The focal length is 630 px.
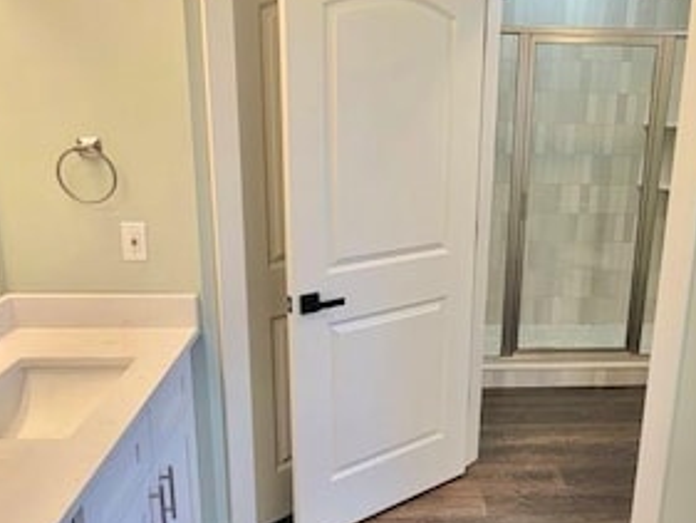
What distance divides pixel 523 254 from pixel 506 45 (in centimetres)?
110

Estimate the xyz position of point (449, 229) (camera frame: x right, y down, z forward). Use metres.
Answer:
(0.37, -0.12, 2.23)

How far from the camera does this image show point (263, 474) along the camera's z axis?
7.42 ft

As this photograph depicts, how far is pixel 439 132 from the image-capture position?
2106 mm

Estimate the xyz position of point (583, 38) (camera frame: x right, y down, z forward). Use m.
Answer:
(1.21, -1.14, 3.07)

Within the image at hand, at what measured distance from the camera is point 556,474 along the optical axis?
2.60m

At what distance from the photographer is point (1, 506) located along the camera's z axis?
1128 mm

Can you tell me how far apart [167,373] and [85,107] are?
753 mm

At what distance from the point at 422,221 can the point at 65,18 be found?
1190 millimetres

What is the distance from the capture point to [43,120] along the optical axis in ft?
5.94

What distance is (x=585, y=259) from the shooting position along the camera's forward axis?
11.2 ft

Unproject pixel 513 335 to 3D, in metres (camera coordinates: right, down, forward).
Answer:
(0.93, 0.41, 3.44)

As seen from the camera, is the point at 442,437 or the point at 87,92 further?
the point at 442,437

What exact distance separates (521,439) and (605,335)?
3.24 ft

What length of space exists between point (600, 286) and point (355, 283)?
1.97 meters

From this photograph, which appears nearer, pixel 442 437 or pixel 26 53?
pixel 26 53

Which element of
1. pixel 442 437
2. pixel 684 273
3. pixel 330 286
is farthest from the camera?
pixel 442 437

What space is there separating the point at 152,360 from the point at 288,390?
0.60 metres

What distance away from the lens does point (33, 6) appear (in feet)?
5.71

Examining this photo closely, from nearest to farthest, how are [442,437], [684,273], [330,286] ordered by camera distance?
[684,273] < [330,286] < [442,437]

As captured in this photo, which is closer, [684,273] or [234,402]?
[684,273]

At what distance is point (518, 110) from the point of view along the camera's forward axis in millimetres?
3166

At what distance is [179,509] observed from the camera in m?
1.82
